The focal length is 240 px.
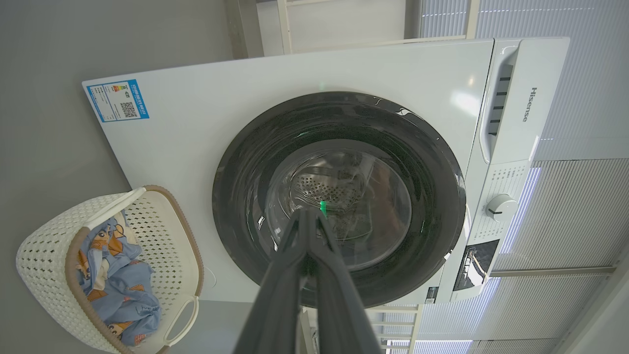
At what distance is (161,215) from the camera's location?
48.0 cm

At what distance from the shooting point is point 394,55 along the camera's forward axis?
340mm

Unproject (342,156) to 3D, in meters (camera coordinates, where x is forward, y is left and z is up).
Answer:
(0.464, -0.053, 0.029)

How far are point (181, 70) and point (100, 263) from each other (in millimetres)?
338

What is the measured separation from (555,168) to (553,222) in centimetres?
40.8

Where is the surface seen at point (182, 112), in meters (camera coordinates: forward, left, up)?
(0.402, 0.222, 0.099)

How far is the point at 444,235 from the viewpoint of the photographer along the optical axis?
1.433ft

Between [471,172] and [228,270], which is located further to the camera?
[228,270]

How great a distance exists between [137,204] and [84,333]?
21.8 cm

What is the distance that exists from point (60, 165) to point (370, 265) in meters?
0.599

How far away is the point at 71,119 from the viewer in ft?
1.302

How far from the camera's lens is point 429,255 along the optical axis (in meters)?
0.465

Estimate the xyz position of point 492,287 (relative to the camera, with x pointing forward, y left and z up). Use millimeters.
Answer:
(1745, -1304, -853)

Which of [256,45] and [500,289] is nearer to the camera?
[256,45]

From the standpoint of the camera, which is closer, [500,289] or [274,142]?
[274,142]

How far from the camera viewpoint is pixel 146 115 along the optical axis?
16.17 inches

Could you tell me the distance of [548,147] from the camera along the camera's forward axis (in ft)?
4.041

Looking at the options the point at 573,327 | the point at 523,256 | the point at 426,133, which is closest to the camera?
the point at 426,133

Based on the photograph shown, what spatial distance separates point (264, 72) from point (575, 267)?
2.417 metres

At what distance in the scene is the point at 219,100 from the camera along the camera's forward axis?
0.385 meters

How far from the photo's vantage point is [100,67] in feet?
1.478

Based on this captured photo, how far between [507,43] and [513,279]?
6.675 feet

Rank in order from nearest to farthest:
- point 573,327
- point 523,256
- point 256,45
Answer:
point 256,45
point 523,256
point 573,327
